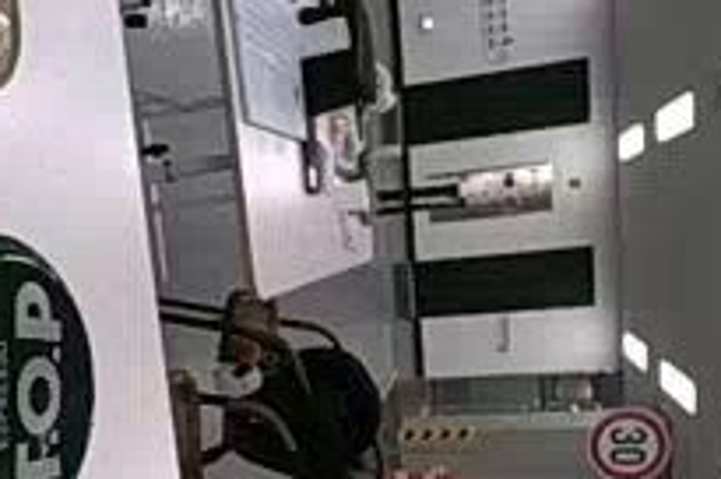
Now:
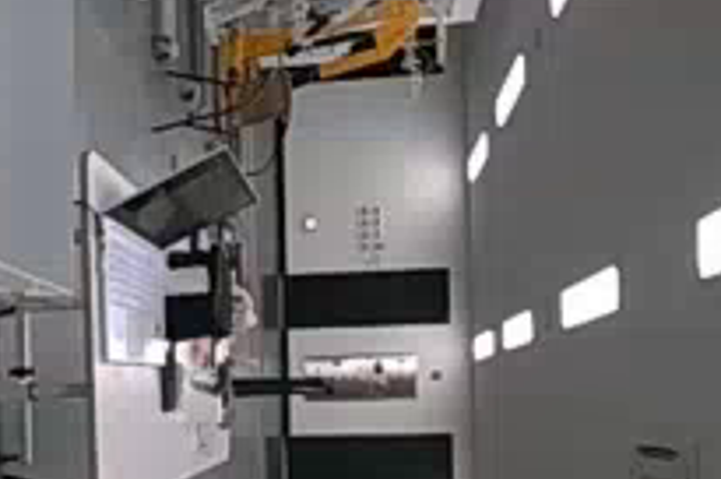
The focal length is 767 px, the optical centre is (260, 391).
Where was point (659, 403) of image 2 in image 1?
out of view
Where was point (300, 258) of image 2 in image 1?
[418, 66]
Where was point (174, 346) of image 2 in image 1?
[312, 122]
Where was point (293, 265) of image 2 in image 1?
[411, 75]
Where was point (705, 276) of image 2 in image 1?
out of view
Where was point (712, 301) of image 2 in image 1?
out of view
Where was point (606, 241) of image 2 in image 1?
out of view
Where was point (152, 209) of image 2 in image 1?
out of view
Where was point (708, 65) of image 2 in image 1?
out of view
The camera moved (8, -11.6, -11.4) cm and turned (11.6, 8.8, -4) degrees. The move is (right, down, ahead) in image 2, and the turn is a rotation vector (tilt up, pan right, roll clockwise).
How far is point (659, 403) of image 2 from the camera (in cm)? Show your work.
In image 1: out of view, so can't triangulate
Depth by eye ≈ 383.8 cm
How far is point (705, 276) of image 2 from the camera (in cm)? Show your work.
In image 1: out of view, so can't triangulate
Depth by eye ≈ 335.3 cm
